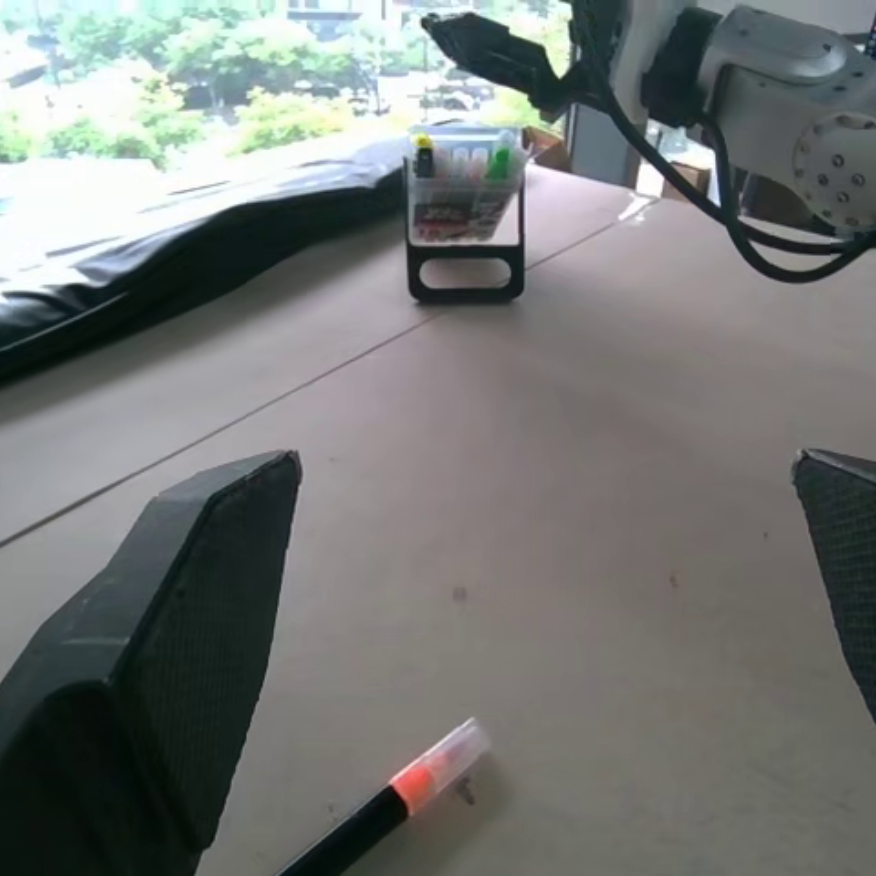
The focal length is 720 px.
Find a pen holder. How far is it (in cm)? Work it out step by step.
Location: (446, 210)
Edge pixels: (464, 179), (464, 303)
Size in the image = 303 − 179 = 124 px
True size ≈ 7.7 cm
Depth = focal length × true size ÷ size in the image = 720 × 7.7 ÷ 124 = 44.7 cm
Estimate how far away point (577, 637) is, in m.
0.243
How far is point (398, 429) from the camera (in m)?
0.351
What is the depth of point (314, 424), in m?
0.354
